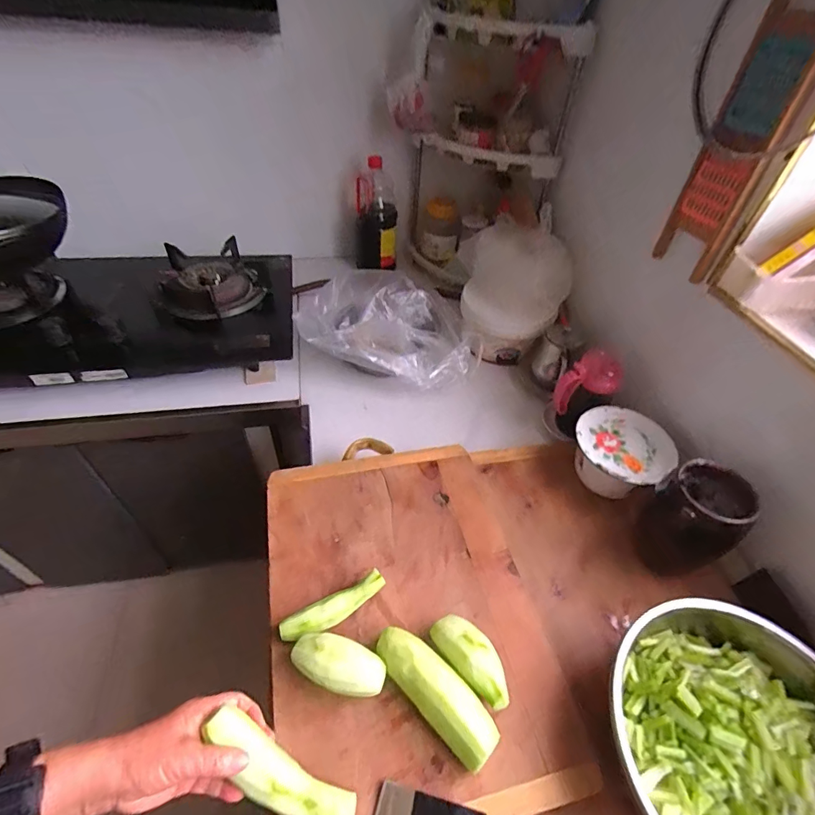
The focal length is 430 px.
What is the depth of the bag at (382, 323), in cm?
86.4
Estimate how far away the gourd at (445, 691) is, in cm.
43.9
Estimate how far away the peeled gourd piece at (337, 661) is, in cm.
45.1
